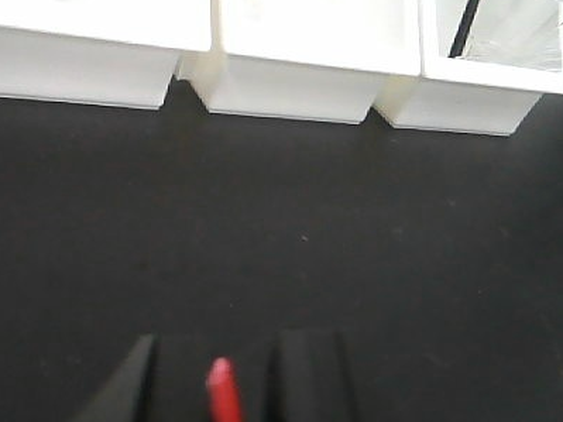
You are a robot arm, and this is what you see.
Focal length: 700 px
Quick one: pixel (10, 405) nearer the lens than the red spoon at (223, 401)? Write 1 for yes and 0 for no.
0
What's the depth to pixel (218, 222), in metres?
Around 0.366 metres.
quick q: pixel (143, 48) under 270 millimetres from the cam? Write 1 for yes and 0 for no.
0
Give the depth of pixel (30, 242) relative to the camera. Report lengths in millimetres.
Around 307 millimetres.
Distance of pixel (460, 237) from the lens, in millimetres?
Around 436 millimetres.
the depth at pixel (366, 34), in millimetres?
Around 512 millimetres.
